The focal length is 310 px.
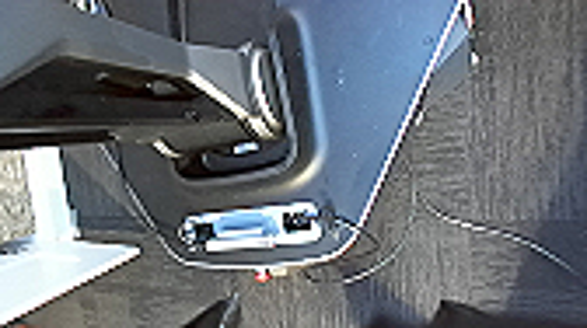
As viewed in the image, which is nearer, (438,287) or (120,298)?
(438,287)

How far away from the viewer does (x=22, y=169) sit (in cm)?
96.8

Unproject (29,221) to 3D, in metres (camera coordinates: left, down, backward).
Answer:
(0.833, 0.179, -0.987)

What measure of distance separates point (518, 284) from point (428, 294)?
188 mm

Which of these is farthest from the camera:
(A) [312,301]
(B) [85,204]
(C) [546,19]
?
(B) [85,204]

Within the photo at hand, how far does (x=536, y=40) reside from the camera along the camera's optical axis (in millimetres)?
592

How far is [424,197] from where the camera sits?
2.252 feet

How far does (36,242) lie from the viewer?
0.998 m

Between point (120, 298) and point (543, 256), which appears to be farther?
point (120, 298)

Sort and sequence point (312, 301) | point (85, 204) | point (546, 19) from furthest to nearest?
1. point (85, 204)
2. point (312, 301)
3. point (546, 19)

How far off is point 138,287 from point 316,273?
2.006ft

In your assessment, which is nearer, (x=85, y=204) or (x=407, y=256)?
(x=407, y=256)

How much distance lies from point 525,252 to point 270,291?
1.959ft

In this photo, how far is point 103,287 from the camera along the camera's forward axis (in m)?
1.059

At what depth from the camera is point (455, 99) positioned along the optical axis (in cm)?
64.4

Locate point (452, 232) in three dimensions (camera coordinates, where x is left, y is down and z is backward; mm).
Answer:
(-374, 146, -678)

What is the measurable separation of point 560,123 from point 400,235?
0.388 meters

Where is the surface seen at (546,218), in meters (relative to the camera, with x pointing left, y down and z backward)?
(-0.541, 0.106, -0.625)

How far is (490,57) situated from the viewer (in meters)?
0.618

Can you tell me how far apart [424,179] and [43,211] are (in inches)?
46.30

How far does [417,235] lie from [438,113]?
0.279 meters

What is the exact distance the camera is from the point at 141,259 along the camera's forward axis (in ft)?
3.160

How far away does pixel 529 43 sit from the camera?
0.596 m
